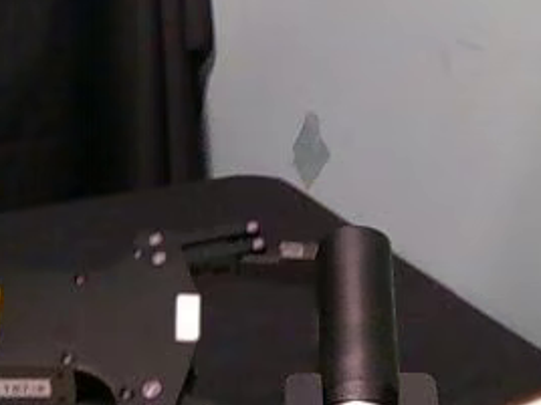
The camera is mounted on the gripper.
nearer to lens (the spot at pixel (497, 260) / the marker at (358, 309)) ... the marker at (358, 309)
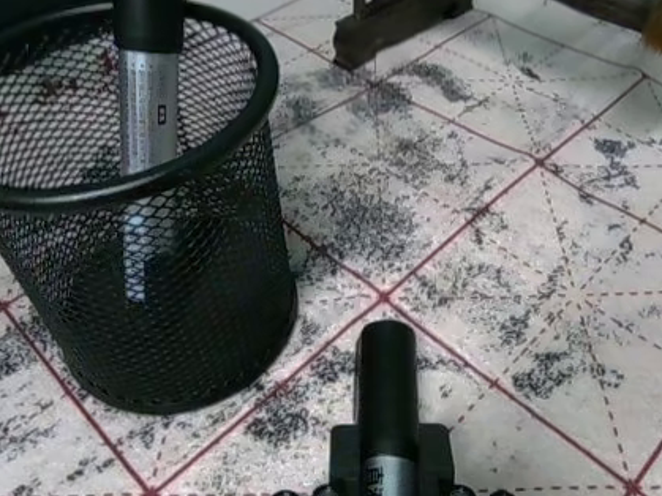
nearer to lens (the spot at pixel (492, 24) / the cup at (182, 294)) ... the cup at (182, 294)
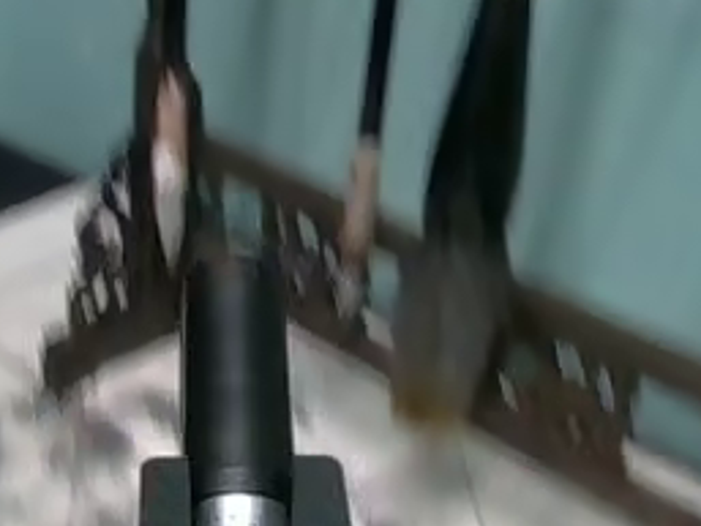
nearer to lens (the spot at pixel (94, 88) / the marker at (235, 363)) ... the marker at (235, 363)
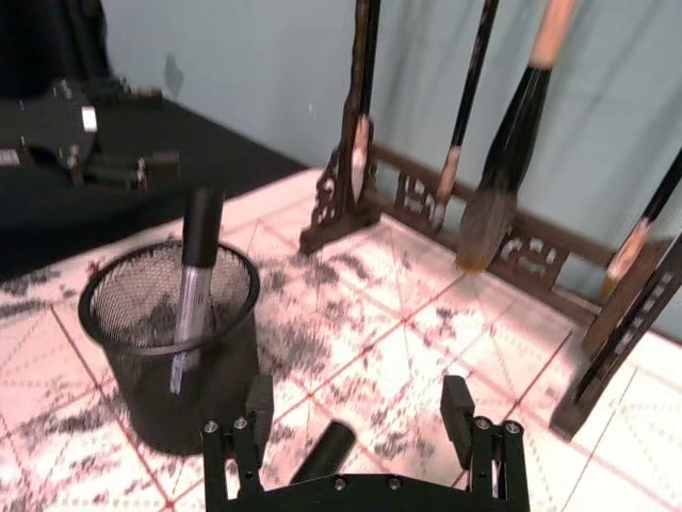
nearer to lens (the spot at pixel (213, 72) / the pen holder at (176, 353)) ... the pen holder at (176, 353)
